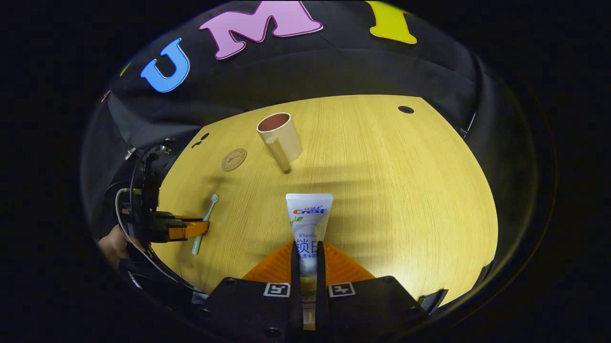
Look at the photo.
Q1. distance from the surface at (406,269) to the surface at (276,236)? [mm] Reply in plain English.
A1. I get 243 mm.

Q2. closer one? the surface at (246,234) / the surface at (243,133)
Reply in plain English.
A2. The surface at (246,234) sits closer.

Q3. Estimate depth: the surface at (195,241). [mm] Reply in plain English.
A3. Around 266 mm.

